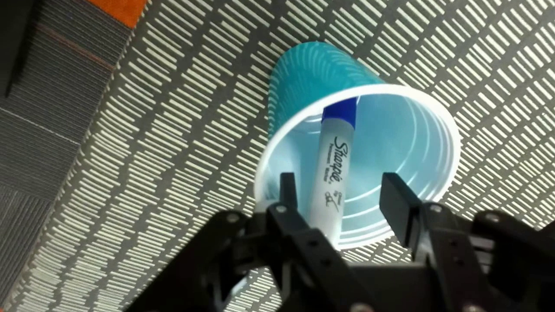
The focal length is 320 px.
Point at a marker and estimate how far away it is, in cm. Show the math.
Position in the image: (328, 198)
Edge pixels: (316, 167), (348, 171)
Size in the image = sqrt((348 - 316)**2 + (171 - 167)**2) = 32 px
Physical size ~ 1.7 cm
Depth = focal length * physical size / size in the image = 320 * 1.7 / 32 = 17.0 cm
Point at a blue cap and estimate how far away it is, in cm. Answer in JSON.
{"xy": [341, 111], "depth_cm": 19.1}
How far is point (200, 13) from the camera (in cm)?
20.7
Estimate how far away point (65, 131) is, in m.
0.811
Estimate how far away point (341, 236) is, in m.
0.169
